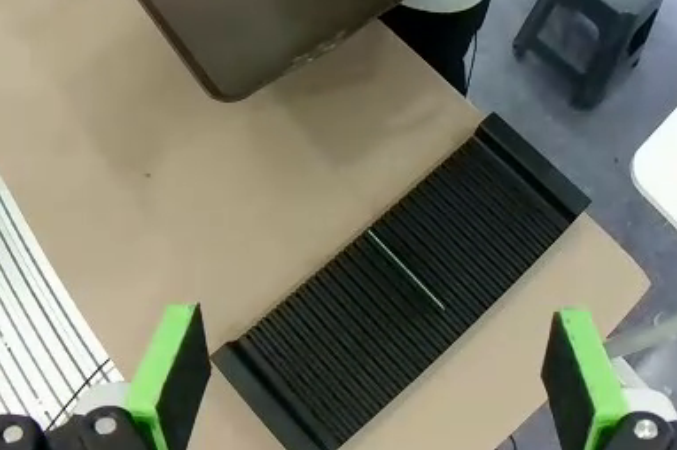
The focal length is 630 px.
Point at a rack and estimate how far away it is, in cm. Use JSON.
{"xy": [383, 314], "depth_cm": 74.8}
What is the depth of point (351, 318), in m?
0.747
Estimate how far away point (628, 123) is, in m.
1.880
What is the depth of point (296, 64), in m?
0.736
